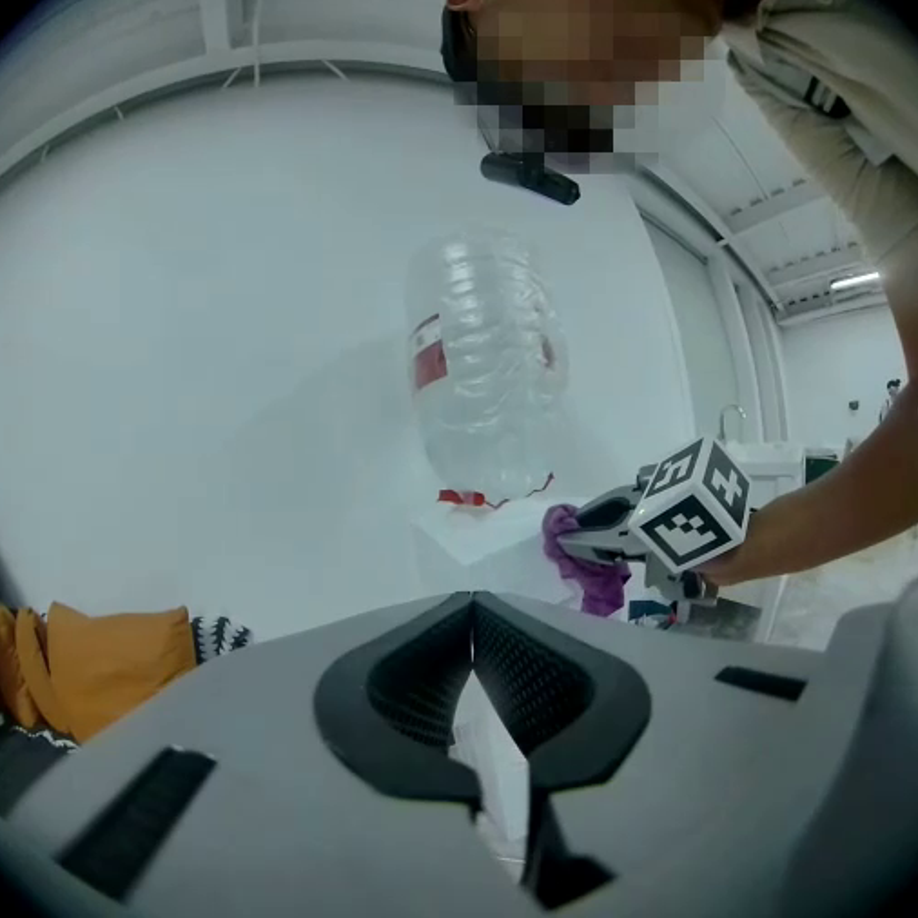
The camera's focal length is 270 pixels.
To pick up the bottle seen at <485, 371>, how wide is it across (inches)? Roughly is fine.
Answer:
It measures about 10 inches.
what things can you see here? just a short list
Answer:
clear plastic bottle, purple cloth, orange fabric, grippers, marker cube, person
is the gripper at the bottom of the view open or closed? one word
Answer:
closed
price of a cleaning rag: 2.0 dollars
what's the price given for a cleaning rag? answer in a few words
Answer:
2.0 dollars
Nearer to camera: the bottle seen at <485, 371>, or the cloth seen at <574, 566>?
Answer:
The cloth is nearer.
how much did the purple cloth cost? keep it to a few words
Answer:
can't tell from the photo
